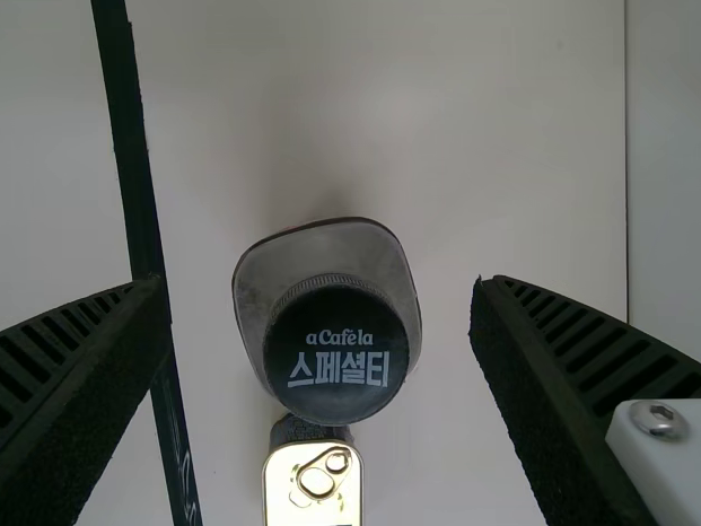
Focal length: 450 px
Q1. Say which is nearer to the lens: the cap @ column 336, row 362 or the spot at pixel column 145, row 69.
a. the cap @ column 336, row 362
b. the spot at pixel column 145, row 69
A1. a. the cap @ column 336, row 362

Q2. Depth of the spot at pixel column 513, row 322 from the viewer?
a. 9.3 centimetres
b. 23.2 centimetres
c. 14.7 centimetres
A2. a. 9.3 centimetres

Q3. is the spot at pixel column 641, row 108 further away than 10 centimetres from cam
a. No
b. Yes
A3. b. Yes

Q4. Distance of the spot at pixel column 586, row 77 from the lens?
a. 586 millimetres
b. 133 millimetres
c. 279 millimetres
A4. c. 279 millimetres

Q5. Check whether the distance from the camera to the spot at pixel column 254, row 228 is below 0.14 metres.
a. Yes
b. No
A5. b. No

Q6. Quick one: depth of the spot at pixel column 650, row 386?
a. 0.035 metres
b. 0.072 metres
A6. b. 0.072 metres

